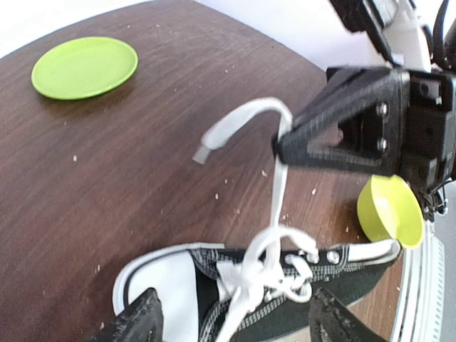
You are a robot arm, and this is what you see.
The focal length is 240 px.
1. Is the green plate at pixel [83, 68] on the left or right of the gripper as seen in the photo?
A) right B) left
B) left
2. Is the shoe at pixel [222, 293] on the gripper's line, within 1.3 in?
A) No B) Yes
A) No
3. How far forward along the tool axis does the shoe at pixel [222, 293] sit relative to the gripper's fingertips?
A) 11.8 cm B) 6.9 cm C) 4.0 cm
C) 4.0 cm
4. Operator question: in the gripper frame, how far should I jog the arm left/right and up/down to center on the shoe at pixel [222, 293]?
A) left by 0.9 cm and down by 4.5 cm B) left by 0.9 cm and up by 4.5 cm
A) left by 0.9 cm and down by 4.5 cm
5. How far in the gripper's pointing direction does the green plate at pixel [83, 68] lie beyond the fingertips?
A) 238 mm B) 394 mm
A) 238 mm
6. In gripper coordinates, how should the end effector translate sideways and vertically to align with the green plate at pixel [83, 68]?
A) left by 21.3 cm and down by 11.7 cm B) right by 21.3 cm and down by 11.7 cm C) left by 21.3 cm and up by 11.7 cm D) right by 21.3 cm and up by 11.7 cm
C) left by 21.3 cm and up by 11.7 cm
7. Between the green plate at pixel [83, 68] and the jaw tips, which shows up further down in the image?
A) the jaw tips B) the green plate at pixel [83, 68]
A) the jaw tips
